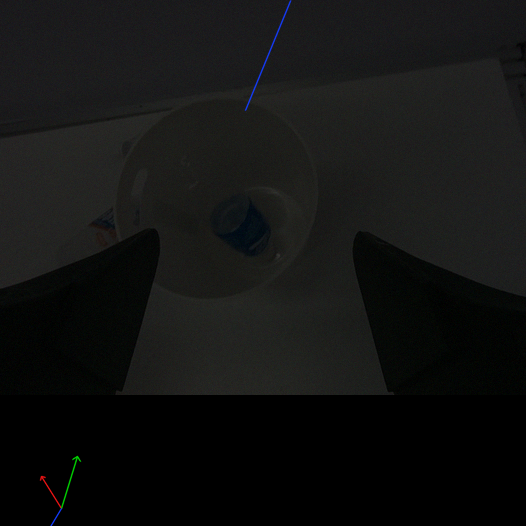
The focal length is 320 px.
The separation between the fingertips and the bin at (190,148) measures 0.239 m.
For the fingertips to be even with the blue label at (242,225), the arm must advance 0.154 m.
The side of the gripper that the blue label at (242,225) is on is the left.
